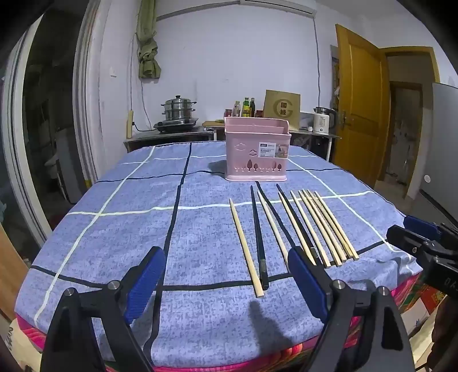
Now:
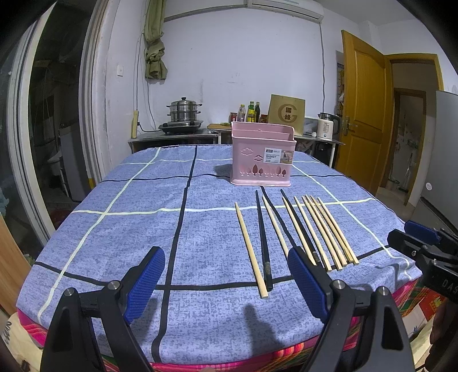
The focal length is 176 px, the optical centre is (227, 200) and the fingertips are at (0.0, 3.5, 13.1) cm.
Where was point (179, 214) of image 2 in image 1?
[172, 212]
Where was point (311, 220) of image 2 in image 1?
[308, 215]
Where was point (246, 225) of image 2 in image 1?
[241, 222]
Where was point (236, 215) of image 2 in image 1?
[231, 212]
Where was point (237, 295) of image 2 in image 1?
[231, 295]
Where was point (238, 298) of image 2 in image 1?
[233, 297]
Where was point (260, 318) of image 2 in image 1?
[256, 319]
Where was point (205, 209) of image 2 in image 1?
[199, 206]
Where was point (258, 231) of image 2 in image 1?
[253, 228]
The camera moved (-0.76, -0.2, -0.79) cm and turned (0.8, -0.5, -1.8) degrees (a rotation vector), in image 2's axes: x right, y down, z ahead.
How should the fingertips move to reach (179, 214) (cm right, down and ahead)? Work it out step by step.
In image 1: (172, 212)
Lens distortion: small
Corrected for the turn = (172, 212) rotated by (-0.8, 0.5, 1.8) degrees = (173, 213)
Shift in x = 173 − 179 = -6 px, too small to triangulate
Estimated depth ≈ 28.7 cm
Right of the camera ≈ -8.0 cm
Down from the camera ≈ 2.4 cm
From the fingertips = (right, down, depth) − fingertips = (-8.0, 2.4, 28.7) − (0.0, 3.5, 13.1) = (-8.0, -1.1, 15.6) cm
Between the fingers? no
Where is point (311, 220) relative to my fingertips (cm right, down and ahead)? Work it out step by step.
In image 1: (308, 215)
Lens distortion: small
Corrected for the turn = (308, 215) rotated by (-0.8, 0.5, 1.8) degrees = (309, 220)
Shift in x = 309 − 311 = -2 px, too small to triangulate
Estimated depth ≈ 28.2 cm
Right of the camera ≈ 14.7 cm
Down from the camera ≈ 3.6 cm
From the fingertips = (right, down, depth) − fingertips = (14.7, 3.6, 28.2) − (0.0, 3.5, 13.1) = (14.7, 0.1, 15.1) cm
Between the fingers? no
